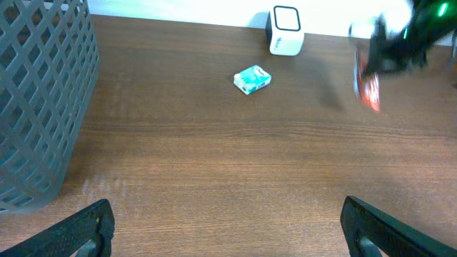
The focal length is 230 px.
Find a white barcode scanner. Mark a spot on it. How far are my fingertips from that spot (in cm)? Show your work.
Where the fingertips would meet: at (226, 210), depth ≈ 9.5 cm
White barcode scanner: at (283, 29), depth ≈ 61.4 cm
Forward = object depth − fingertip depth = 61.4 − 9.5 = 51.9 cm
Right of the fingertips ≈ 14.4 cm
Down from the fingertips ≈ -29.8 cm
Straight-line distance = √(forward² + right² + down²) = √(51.9² + 14.4² + (-29.8)²) = 61.6 cm
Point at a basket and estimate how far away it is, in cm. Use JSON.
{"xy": [48, 43], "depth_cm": 27.7}
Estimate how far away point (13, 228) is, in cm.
31.3
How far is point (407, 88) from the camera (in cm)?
63.8
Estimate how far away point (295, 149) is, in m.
0.461
